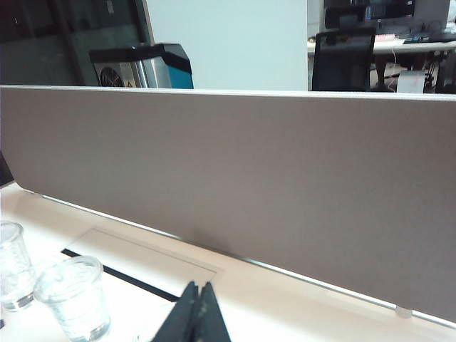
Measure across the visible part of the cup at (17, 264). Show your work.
Real size ≈ 16.1 cm
Edges: (17, 224), (17, 310)
Size in pixels = 310 − 224 = 86 px
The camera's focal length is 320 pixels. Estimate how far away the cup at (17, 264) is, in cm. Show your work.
Depth = focal length × real size ÷ size in pixels = 320 × 16.1 ÷ 86 = 59.9 cm
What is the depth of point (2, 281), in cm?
56.5
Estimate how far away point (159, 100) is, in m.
0.554
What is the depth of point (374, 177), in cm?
42.4
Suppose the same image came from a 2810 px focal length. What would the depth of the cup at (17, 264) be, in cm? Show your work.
Depth = focal length × real size ÷ size in pixels = 2810 × 16.1 ÷ 86 = 526.1 cm
